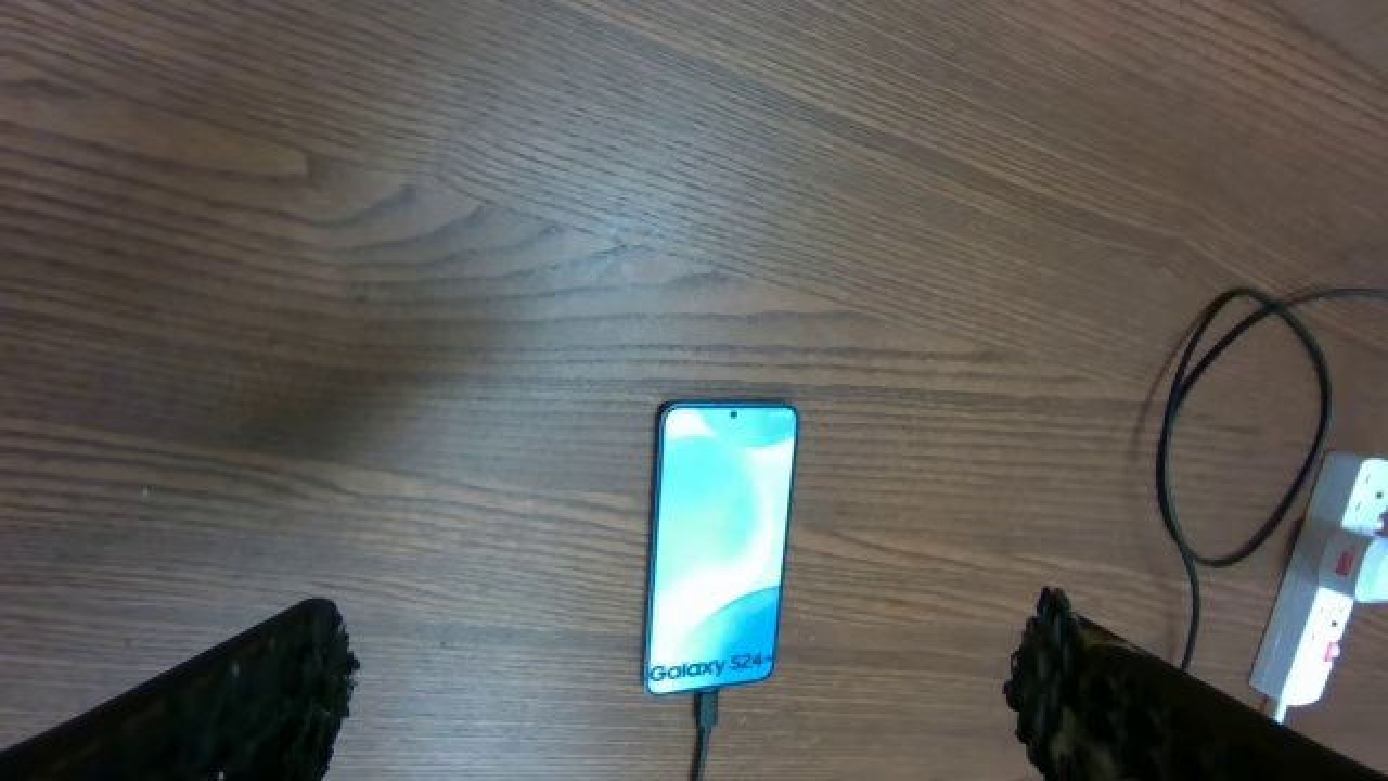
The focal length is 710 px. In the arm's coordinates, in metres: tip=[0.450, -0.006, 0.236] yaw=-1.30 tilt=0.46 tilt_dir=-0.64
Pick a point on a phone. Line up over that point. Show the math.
Phone: at (725, 441)
Spot straight below the gripper: (495, 373)
Gap right in the picture ~ 0.110 m
Gap up in the picture ~ -0.039 m
Picture right, in the arm's axes = (cos(yaw), sin(yaw)) = (cos(-1.30), sin(-1.30)) = (0.267, -0.964)
Picture up, in the arm's axes = (-sin(yaw), cos(yaw)) = (0.964, 0.267)
Move = gap right * picture right + gap up * picture up = 0.110 * (0.267, -0.964) + (-0.039) * (0.964, 0.267) = (-0.008, -0.116) m
New position = tip + move = (0.450, -0.006) + (-0.008, -0.116) = (0.442, -0.122) m
Length of the move = sqrt((-0.008)**2 + (-0.116)**2) = 0.116 m
Lined up to begin with (within 0.02 m)? 0.116 >= 0.02, so no
